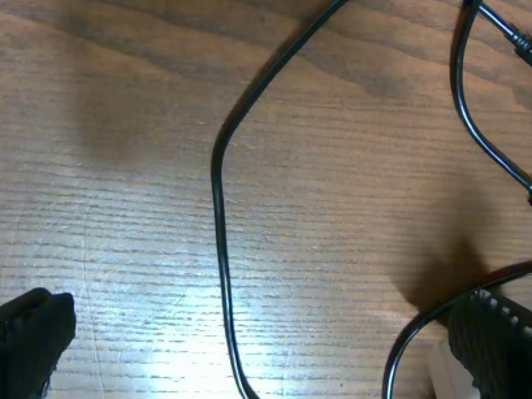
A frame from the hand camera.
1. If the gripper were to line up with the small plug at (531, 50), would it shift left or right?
right
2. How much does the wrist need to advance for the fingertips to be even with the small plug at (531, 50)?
roughly 5.3 in
